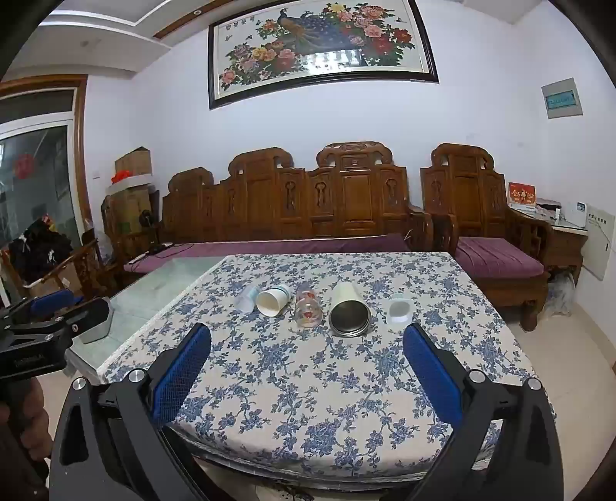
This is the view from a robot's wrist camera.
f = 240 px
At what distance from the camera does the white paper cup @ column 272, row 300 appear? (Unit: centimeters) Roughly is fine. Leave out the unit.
58
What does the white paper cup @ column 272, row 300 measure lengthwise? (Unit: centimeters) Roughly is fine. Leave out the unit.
10
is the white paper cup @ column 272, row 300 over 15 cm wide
no
